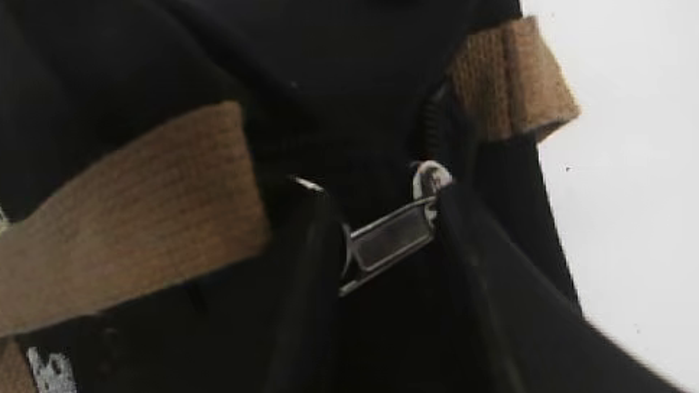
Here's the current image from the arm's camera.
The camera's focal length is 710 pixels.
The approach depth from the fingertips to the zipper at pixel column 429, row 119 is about 3.2 cm.
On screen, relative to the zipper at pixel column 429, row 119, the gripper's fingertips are lower.
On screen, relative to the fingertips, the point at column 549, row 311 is lower.
